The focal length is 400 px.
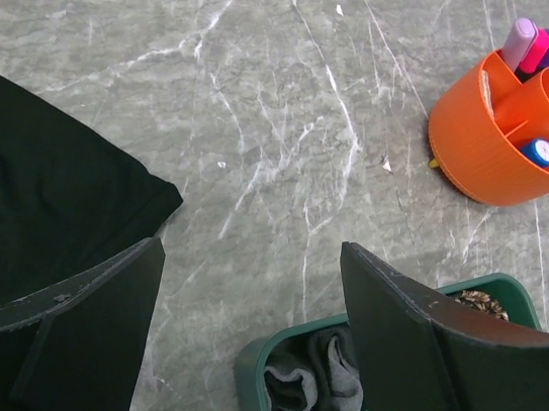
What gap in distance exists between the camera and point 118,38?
1.154 ft

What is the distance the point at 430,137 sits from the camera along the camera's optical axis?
429 millimetres

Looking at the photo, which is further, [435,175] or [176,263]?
[435,175]

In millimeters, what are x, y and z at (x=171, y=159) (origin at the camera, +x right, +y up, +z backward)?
(-88, 40, -336)

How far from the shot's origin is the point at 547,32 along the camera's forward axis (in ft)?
1.247

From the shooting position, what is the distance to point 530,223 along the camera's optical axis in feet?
1.539

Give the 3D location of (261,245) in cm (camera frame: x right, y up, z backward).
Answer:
(-1.1, -3.5, -34.2)

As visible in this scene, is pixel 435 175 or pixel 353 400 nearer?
pixel 353 400

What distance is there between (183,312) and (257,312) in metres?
0.060

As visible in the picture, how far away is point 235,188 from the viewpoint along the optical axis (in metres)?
0.349

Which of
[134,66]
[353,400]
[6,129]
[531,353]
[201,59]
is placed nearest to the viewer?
[531,353]

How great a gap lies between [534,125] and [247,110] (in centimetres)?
26.8

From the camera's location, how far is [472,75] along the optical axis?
38.5cm

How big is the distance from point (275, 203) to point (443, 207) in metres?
0.194

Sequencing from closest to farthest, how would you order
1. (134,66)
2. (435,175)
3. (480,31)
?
(134,66), (435,175), (480,31)

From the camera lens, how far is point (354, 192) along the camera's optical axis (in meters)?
0.393

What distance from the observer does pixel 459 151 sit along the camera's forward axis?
0.394m

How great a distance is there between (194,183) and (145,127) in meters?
0.064

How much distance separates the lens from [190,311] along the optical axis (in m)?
0.306

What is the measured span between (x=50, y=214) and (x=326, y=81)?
295mm

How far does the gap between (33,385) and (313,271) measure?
0.296m

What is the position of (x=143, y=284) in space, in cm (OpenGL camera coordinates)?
(-4.2, -2.5, -12.7)

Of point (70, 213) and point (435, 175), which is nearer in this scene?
point (70, 213)
